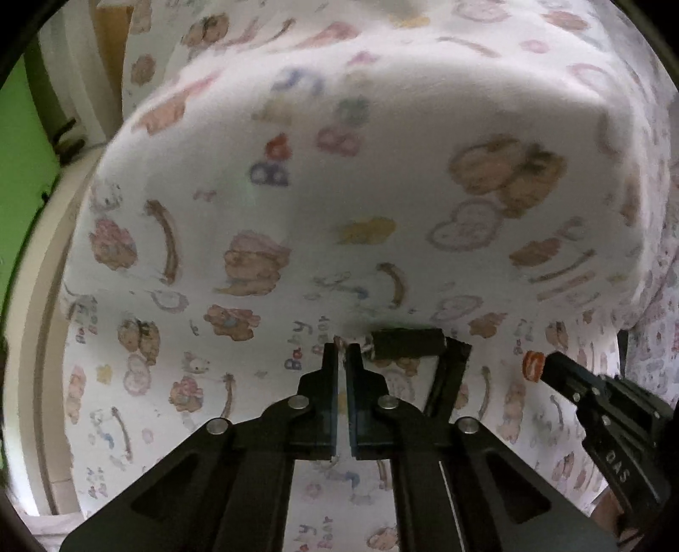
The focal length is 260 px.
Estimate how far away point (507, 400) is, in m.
0.146
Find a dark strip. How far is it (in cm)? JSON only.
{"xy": [450, 378], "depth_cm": 14.6}
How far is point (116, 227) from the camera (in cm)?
6.4
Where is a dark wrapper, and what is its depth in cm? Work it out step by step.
Position in the image: (405, 344)
Edges: (407, 328), (408, 359)
Apparent span = sqrt((408 - 407)^2 + (359 - 328)^2) = 31 px
Real span ≈ 1.9 cm
Distance = focal length * real span / apparent span = 260 * 1.9 / 31 = 15.9 cm
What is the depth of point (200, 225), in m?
0.069
